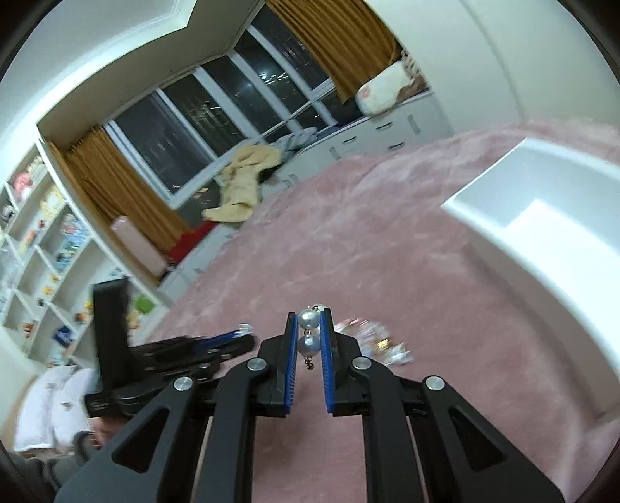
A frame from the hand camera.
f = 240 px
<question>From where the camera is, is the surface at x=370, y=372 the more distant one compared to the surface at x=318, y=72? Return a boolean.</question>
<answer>false</answer>
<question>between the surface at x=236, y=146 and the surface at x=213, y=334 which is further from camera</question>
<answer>the surface at x=236, y=146</answer>
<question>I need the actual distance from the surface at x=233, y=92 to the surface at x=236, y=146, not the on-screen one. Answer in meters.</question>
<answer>0.8 m</answer>
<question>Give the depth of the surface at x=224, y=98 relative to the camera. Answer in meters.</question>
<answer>2.2 m</answer>
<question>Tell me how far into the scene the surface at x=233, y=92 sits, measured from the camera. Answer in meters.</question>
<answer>2.3 m</answer>
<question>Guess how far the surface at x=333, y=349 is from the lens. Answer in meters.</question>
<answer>0.1 m</answer>
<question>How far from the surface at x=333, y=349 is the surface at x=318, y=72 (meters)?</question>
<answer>2.6 m</answer>
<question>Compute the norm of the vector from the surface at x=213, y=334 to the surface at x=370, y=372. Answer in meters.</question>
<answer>0.6 m</answer>
